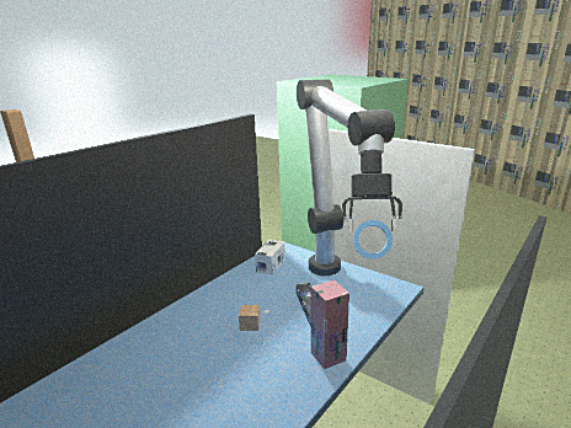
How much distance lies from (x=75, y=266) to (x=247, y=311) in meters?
0.490

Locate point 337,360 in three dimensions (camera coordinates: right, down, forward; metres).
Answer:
(0.136, 0.380, 1.071)

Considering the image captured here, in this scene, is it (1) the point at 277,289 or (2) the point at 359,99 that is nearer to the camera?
(1) the point at 277,289

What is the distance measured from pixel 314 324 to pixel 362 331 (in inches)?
8.14

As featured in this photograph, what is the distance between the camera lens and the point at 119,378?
1067mm

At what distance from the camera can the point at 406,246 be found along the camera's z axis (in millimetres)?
1760

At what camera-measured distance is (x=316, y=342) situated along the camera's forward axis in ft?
3.513

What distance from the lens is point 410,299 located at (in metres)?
1.334

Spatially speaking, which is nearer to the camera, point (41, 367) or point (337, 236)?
point (41, 367)

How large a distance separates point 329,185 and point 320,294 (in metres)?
0.507

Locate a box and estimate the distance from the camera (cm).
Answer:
(329, 324), 101.1 cm

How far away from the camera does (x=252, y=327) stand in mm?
1212

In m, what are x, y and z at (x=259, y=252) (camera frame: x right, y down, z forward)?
(-0.091, 0.138, 1.503)

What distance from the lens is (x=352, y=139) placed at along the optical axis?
116.9cm

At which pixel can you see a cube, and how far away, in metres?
(249,317), 1.199 metres

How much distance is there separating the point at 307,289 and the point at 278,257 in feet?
0.756

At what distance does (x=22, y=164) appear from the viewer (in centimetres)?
105.5

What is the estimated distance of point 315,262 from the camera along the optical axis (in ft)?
4.947

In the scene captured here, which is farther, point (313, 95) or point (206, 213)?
point (206, 213)
